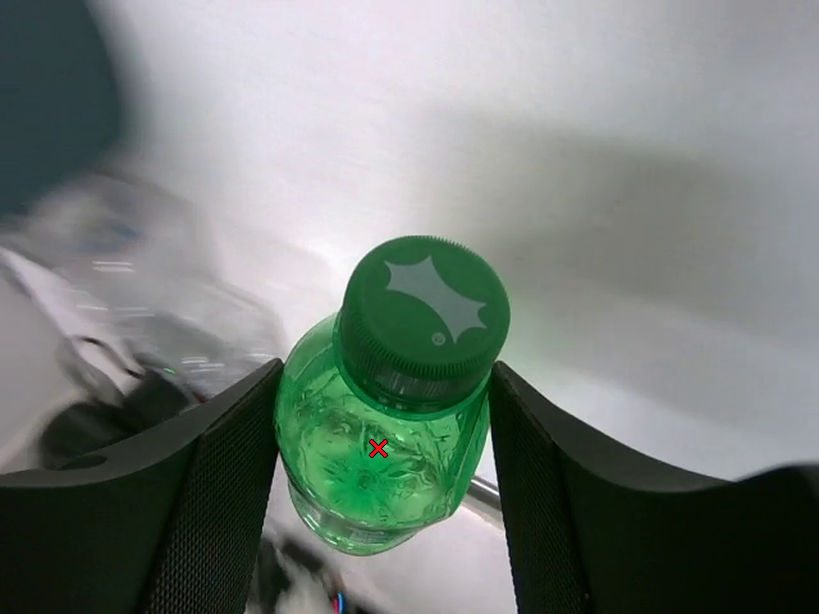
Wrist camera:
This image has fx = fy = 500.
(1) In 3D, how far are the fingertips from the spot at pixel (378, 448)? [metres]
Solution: 0.043
